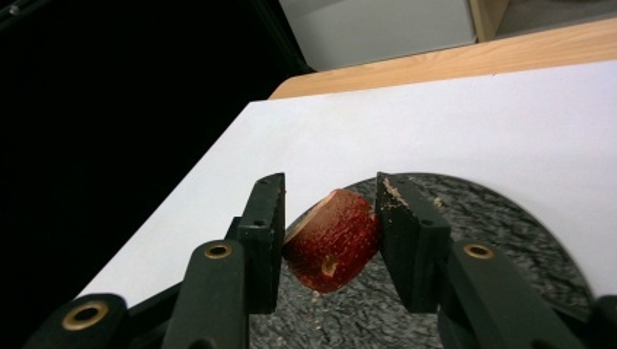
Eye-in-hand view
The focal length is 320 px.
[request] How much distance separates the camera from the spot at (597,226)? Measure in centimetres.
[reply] About 17.6 cm from the camera.
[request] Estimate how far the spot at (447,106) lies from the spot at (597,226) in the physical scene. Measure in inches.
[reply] Approximately 6.5 in.
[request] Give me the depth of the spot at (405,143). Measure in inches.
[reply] 12.0 in from the camera.
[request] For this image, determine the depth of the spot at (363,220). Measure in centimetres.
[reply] The spot at (363,220) sits about 9.2 cm away.
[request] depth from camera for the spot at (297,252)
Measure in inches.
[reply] About 3.6 in.
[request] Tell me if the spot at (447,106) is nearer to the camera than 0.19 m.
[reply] no
